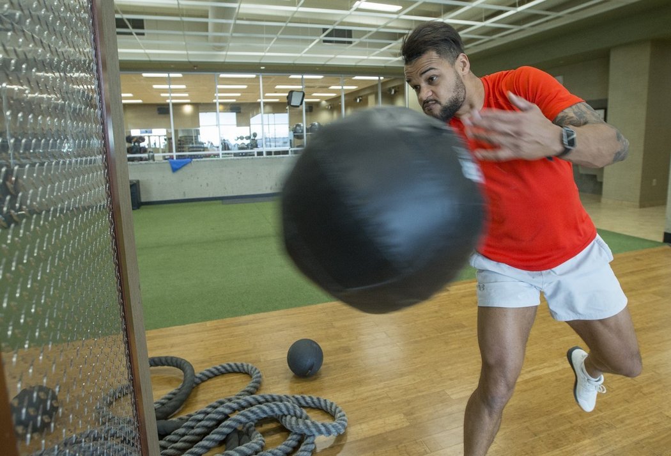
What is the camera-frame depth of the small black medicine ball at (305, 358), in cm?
226.2
